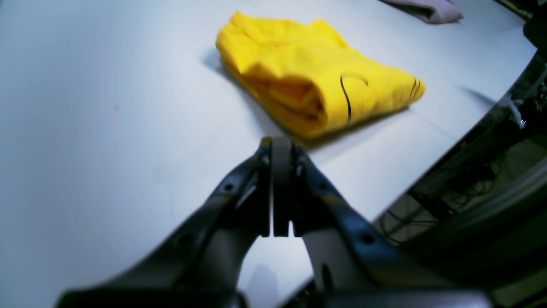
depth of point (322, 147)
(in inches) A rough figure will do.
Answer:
9 in or so.
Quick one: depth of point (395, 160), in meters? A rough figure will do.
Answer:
Close to 0.24 m.
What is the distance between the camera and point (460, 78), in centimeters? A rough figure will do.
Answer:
38 cm, roughly.
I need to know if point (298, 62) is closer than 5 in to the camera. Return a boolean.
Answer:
false
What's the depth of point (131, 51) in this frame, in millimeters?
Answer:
Close to 277 mm.
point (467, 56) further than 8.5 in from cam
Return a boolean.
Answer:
true
